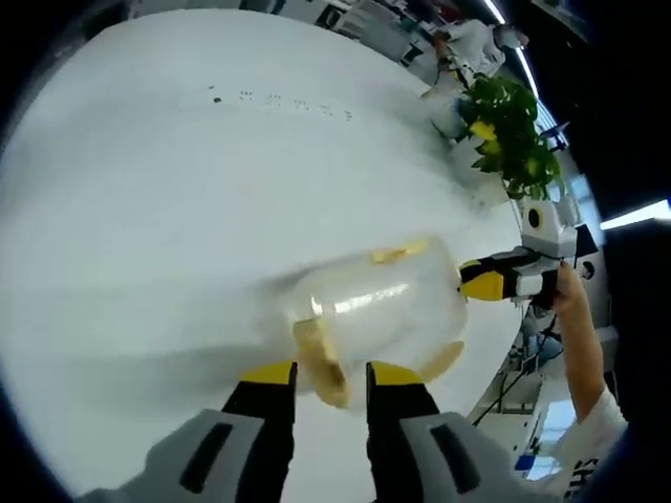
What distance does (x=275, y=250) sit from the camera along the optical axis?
196mm

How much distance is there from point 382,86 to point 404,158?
26.7 centimetres

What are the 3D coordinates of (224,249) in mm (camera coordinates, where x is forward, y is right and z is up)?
(172, -91, 8)

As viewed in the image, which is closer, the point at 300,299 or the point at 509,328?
the point at 300,299

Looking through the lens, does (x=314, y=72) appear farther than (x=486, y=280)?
Yes

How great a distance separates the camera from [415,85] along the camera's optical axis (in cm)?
59.4

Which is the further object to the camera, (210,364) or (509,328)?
(509,328)

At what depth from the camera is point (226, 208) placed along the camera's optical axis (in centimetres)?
18.0

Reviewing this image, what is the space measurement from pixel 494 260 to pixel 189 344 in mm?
334

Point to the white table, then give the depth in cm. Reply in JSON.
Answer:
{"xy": [157, 210], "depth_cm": 14.5}

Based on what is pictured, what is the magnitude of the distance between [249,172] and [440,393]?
0.400 metres

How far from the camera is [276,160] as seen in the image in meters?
0.218

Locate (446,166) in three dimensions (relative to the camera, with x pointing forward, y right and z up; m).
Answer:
(0.456, 0.279, 0.229)

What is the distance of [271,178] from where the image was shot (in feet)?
0.688

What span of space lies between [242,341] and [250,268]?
0.202 feet

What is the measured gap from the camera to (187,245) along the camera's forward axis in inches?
6.11

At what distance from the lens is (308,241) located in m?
0.216

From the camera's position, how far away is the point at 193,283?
152mm
